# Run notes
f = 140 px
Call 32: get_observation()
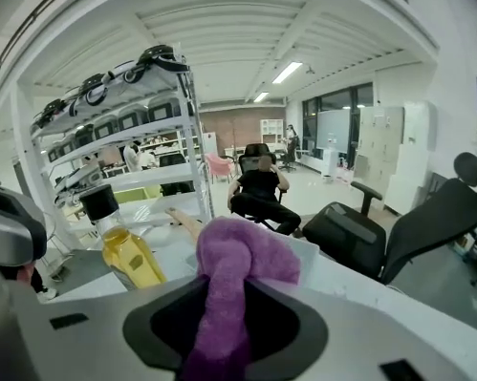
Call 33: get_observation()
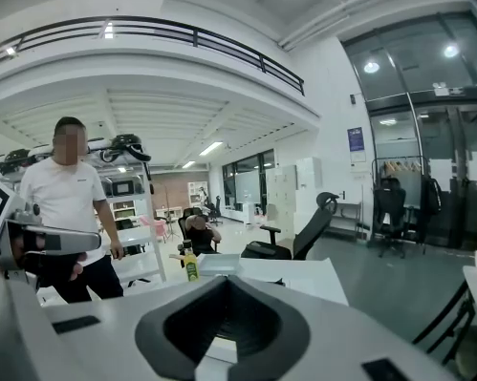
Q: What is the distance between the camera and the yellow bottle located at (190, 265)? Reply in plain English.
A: That's 0.47 metres.
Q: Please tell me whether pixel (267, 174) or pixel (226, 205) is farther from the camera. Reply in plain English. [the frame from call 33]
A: Looks like pixel (226, 205).
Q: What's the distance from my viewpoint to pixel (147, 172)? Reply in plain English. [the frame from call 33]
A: It's 1.21 metres away.
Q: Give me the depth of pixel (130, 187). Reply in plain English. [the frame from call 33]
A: About 1.25 metres from the camera.
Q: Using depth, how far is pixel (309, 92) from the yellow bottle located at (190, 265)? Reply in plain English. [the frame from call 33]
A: Estimated: 4.12 metres.
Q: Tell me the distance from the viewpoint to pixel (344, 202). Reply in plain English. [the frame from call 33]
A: That's 2.45 metres.
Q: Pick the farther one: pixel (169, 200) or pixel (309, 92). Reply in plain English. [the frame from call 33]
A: It would be pixel (169, 200).
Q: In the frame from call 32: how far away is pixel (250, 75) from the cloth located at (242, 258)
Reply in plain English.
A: Looks like 4.52 metres.
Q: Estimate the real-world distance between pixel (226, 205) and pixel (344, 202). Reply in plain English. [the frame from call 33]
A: It comes to 4.40 metres.
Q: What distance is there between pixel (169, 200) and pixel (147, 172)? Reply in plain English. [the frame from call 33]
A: Around 4.67 metres.
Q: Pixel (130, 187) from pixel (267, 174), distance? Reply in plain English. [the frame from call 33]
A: Straight line: 3.17 metres.
